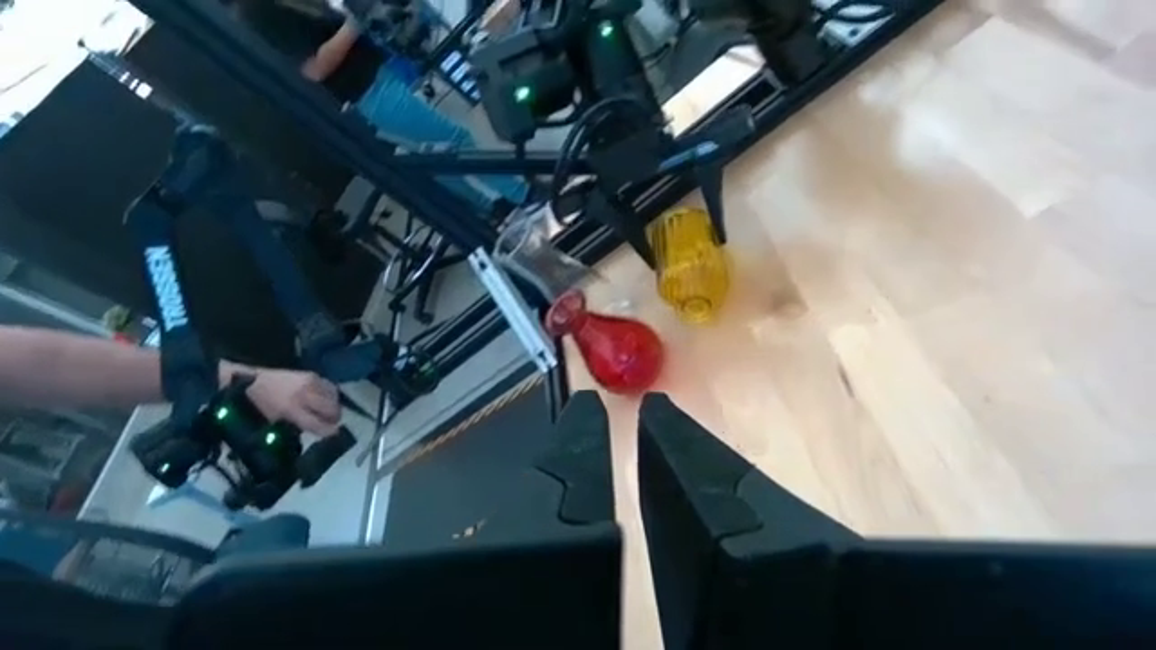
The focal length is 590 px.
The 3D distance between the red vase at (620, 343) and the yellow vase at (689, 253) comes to 9.4 cm.
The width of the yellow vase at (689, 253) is 6.0 cm.
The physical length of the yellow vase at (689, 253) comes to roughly 10.1 cm.
